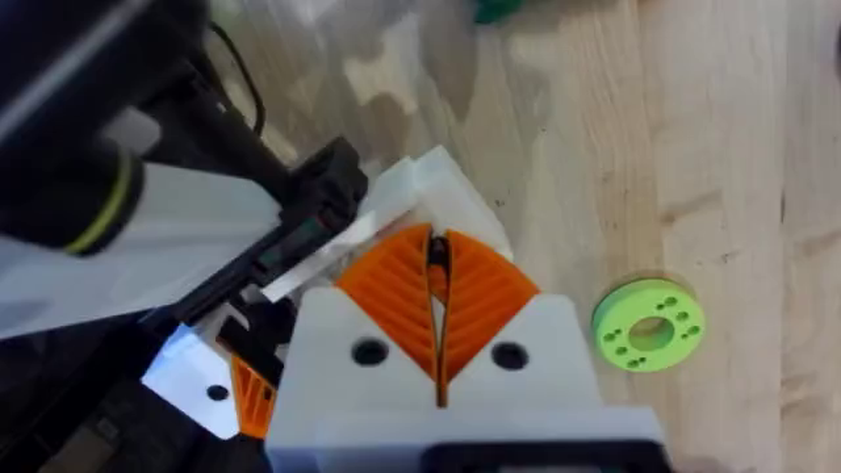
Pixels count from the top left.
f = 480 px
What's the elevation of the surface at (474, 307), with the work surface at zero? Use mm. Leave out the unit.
248

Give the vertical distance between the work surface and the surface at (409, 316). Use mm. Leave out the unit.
253

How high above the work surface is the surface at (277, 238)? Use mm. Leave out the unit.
199

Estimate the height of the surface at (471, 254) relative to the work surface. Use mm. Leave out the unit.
224

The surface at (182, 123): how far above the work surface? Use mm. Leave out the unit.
184

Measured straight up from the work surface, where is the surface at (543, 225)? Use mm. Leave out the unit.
0

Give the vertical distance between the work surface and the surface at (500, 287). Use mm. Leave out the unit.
241

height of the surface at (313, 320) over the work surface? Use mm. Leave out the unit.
260

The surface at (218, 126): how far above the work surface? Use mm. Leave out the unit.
177

